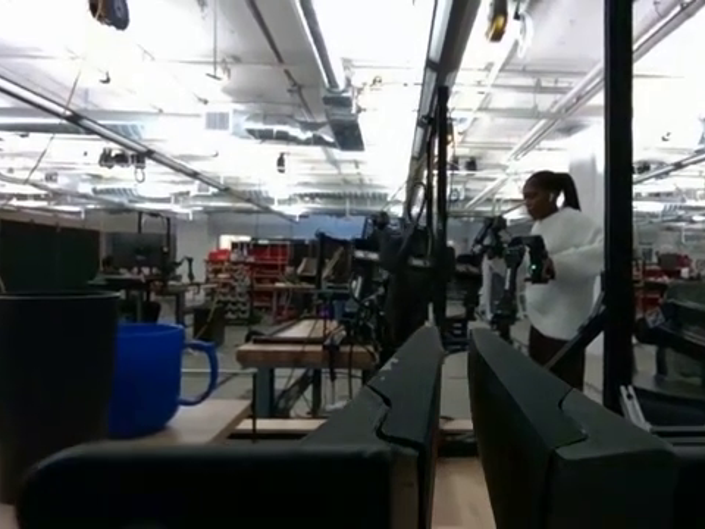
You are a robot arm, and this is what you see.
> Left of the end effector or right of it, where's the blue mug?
left
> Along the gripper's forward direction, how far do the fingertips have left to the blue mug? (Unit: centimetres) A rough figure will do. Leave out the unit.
26
